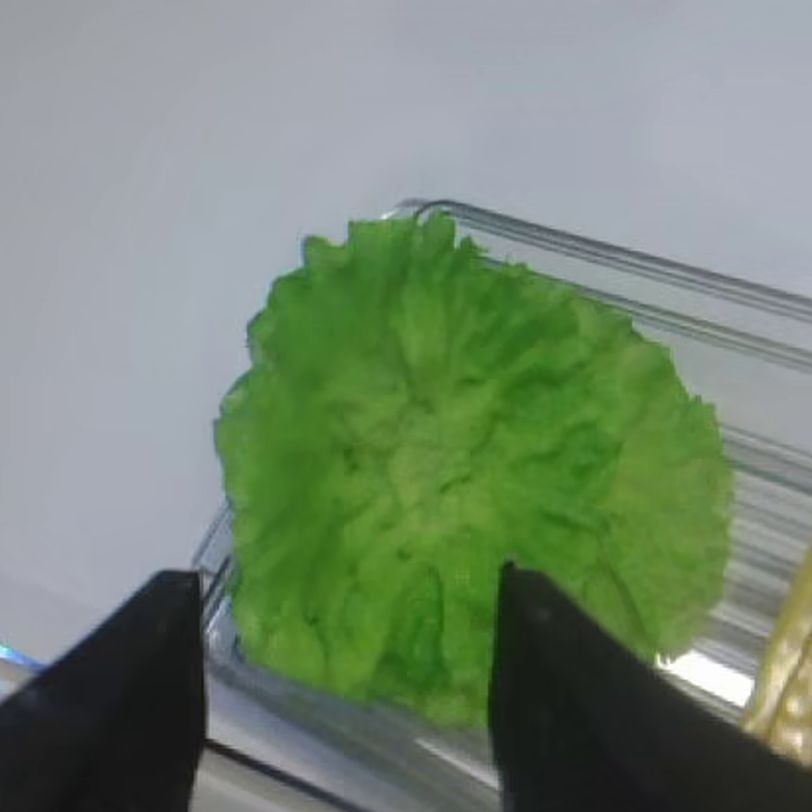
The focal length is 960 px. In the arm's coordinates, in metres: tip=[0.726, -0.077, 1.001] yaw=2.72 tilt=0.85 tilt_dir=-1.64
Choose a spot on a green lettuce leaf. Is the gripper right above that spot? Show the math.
Green lettuce leaf: pixel (443, 415)
Going straight down, the gripper lands at: (567, 792)
Offset right in the picture ≈ -0.013 m
Offset up in the picture ≈ 0.087 m
Picture right, in the arm's axes = (cos(yaw), sin(yaw)) = (cos(2.72), sin(2.72)) = (-0.912, 0.409)
Picture up, in the arm's axes = (-sin(yaw), cos(yaw)) = (-0.409, -0.912)
Move = offset right × picture right + offset up × picture up = -0.013 × (-0.912, 0.409) + 0.087 × (-0.409, -0.912) = (-0.024, -0.085) m
Target = tip + move = (0.726, -0.077) + (-0.024, -0.085) = (0.702, -0.162) m
Length of the move = √((-0.024)² + (-0.085)²) = 0.088 m
Lined up (within 0.02 m)? 0.088 ≥ 0.02, so no
